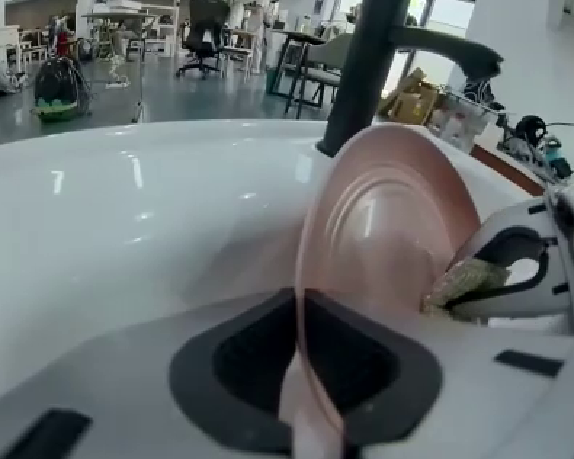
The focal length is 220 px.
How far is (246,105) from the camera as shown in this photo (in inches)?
69.69

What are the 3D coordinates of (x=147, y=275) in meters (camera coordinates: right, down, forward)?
(-0.060, 0.022, 0.088)

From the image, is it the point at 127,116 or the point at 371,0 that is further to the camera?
the point at 127,116

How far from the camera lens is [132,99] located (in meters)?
1.346

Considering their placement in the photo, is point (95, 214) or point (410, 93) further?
point (410, 93)

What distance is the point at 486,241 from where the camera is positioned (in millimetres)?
138

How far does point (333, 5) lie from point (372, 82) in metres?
5.913

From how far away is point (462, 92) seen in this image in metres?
1.960

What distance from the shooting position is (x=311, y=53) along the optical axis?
1189 millimetres

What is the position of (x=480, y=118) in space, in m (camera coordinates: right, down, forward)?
(2.493, -1.303, 1.958)

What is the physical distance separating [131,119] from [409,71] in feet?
14.030

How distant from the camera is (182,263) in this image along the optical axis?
0.316ft

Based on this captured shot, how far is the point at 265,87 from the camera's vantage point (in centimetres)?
245.0

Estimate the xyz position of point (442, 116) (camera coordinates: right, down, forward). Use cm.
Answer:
(213.2, -144.7, 228.8)

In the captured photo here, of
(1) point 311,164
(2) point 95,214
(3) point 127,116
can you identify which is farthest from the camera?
(3) point 127,116

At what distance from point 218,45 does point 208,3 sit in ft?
1.760

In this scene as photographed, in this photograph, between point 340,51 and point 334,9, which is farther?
point 334,9

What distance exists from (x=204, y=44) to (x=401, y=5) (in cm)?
292.7

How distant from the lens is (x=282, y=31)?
4.916 feet

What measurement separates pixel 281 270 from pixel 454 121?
3307 mm

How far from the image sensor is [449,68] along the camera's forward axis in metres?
2.369

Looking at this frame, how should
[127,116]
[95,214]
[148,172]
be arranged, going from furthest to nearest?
1. [127,116]
2. [148,172]
3. [95,214]

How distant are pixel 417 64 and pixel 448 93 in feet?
4.059
